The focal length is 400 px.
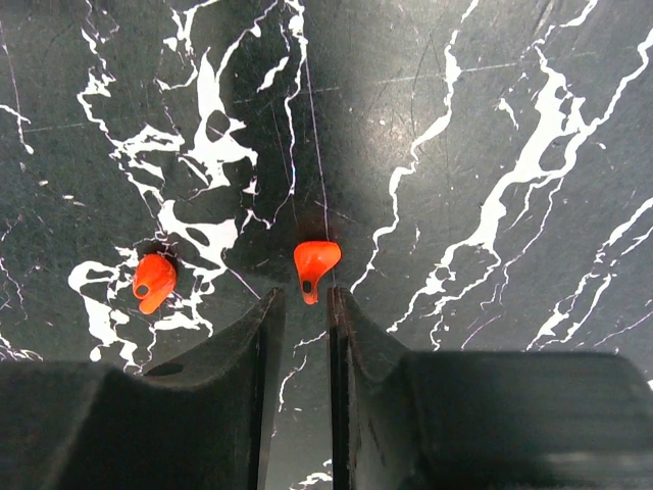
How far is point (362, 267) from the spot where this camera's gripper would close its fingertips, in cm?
2.5

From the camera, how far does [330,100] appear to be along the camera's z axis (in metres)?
0.115

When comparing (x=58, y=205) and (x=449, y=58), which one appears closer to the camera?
(x=449, y=58)

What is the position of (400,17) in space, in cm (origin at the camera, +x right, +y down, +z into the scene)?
(1.9, -5.9, 10.2)

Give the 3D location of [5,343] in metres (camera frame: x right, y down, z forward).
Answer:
(-0.144, 0.042, 0.178)

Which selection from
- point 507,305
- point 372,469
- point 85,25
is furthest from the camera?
point 507,305

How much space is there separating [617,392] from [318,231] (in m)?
0.116

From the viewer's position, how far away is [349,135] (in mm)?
121

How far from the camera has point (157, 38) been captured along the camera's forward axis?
0.103 metres

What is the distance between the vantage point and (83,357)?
0.611ft

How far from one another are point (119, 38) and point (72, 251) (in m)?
0.081

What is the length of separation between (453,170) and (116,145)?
0.106 metres

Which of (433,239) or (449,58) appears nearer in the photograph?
(449,58)

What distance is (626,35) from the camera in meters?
0.106

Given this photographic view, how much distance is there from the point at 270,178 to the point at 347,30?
1.93 inches

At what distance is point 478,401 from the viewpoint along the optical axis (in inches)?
1.26

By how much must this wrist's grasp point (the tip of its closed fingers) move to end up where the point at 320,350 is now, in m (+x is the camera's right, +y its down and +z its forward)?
(0.005, 0.031, 0.040)

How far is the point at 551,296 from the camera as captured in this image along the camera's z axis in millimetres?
171

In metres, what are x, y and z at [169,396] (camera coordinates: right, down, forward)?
(-0.017, 0.016, 0.043)

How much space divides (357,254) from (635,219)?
4.06 inches

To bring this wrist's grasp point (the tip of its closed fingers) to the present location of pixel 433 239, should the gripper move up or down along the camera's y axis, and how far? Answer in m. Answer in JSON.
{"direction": "up", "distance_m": 0.020}

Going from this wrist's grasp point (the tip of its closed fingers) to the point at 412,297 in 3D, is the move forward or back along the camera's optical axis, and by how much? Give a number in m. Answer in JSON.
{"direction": "forward", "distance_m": 0.019}

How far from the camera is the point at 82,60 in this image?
0.105 m

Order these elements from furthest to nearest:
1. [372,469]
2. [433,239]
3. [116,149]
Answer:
[433,239] > [116,149] > [372,469]

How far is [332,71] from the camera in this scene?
0.110m

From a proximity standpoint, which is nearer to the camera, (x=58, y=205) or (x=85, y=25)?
(x=85, y=25)

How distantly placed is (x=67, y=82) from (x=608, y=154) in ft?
0.539
